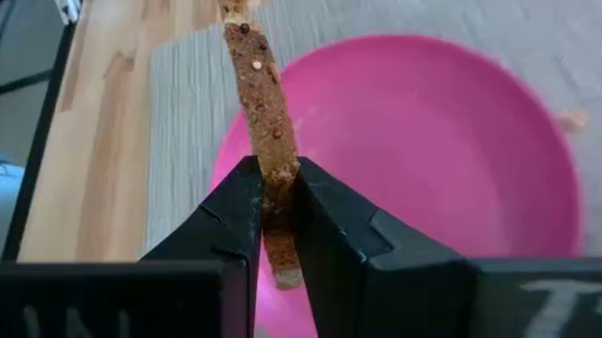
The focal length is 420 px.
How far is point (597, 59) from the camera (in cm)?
23.5
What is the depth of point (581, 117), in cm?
22.5
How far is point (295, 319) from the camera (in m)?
0.22
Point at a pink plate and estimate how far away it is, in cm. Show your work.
Location: (424, 162)
Opposite edges: (304, 56), (581, 220)
Apparent size = sqrt((581 - 304)^2 + (220 - 56)^2) = 322 px
Physical size: about 17.3 cm
Distance = focal length * physical size / apparent size = 420 * 17.3 / 322 = 22.6 cm
